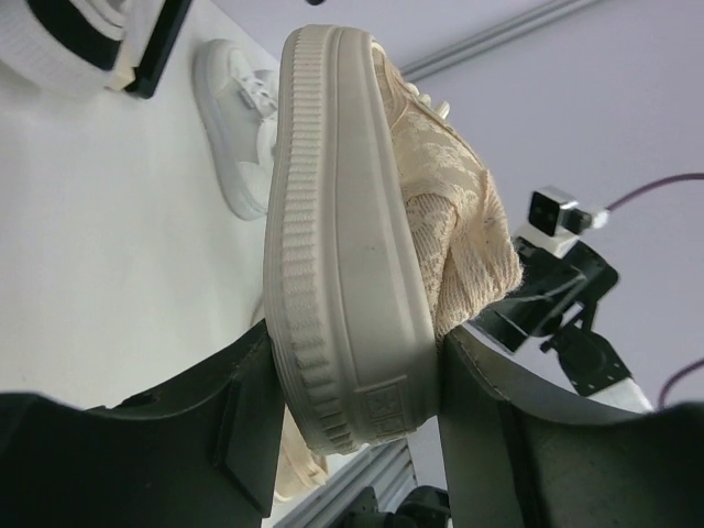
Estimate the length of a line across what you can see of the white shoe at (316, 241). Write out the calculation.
True size ≈ 4.1 cm
Endpoints: (265, 252), (407, 222)
Size in pixels = √((407 - 265)² + (252 - 222)²) = 145 px
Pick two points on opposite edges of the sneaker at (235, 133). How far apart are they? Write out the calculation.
True size ≈ 22.5 cm
Endpoints: (235, 46), (235, 213)
Size in pixels = 213 - 46 = 167 px
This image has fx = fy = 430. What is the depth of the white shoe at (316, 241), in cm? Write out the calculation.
Distance from the camera = focal length · true size / size in pixels = 430 · 4.1 / 145 = 12.2 cm
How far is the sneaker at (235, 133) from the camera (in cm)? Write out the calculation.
Distance from the camera = focal length · true size / size in pixels = 430 · 22.5 / 167 = 57.9 cm
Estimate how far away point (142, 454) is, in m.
0.051
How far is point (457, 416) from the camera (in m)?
0.096
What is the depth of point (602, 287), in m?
0.455
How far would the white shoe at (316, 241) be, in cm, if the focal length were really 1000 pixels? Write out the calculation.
Distance from the camera = focal length · true size / size in pixels = 1000 · 4.1 / 145 = 28.3 cm
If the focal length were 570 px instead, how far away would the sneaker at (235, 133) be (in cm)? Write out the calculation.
Distance from the camera = focal length · true size / size in pixels = 570 · 22.5 / 167 = 76.8 cm
